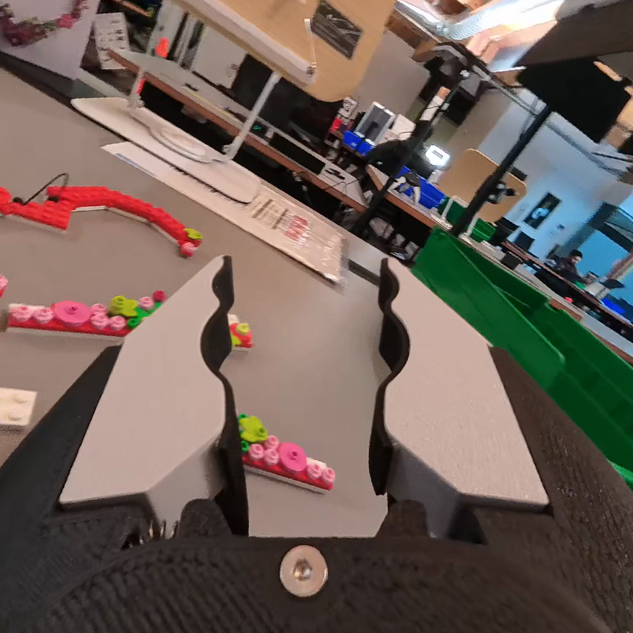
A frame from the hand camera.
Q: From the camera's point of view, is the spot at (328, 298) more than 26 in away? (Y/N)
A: N
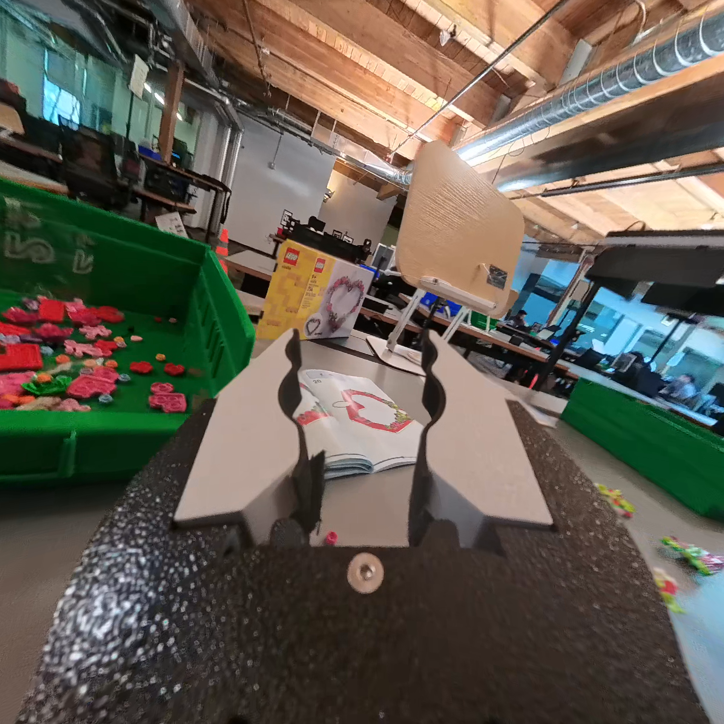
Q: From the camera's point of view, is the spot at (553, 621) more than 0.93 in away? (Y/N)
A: Y
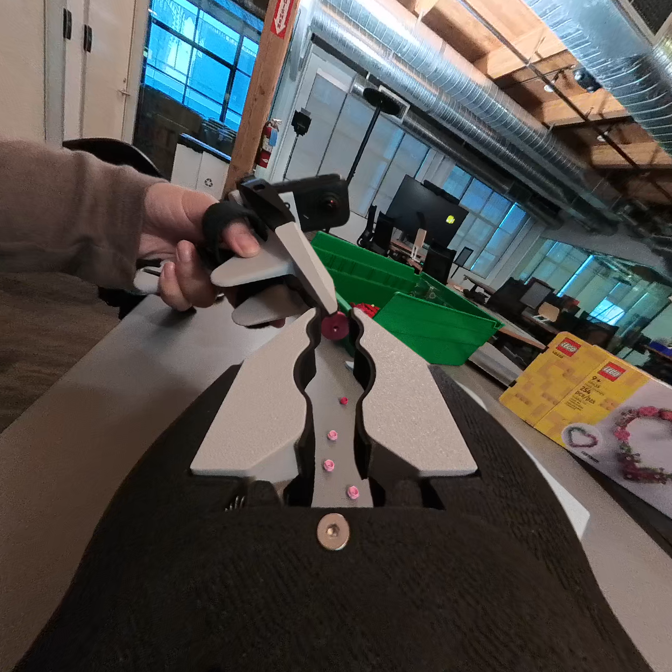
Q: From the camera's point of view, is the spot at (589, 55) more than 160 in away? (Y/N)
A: N
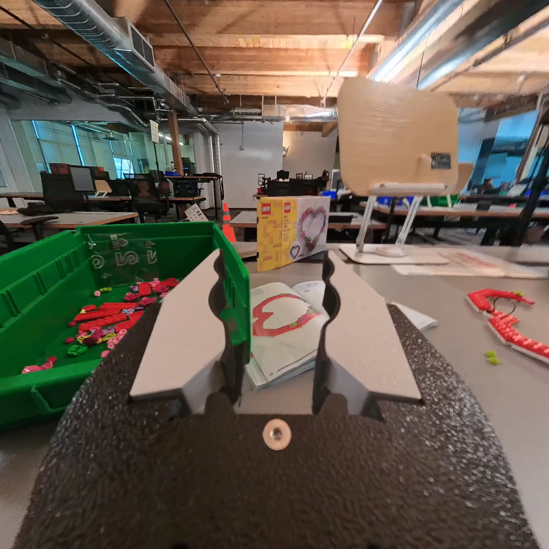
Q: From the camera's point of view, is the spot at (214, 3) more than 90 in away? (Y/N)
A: Y
